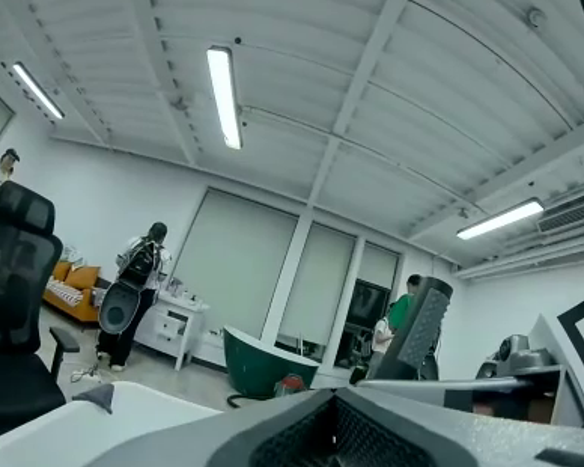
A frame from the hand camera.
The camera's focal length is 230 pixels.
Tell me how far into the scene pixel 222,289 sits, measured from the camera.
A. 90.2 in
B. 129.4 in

B.

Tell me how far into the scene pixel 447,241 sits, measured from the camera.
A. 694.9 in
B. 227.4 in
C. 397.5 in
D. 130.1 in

D.

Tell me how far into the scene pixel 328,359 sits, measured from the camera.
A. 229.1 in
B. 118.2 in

B.

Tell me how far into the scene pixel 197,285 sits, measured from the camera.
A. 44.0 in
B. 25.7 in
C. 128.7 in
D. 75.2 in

C.

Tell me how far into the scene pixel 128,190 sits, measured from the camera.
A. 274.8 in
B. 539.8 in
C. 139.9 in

C.

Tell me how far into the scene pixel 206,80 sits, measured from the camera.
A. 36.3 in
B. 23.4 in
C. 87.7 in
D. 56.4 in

C.

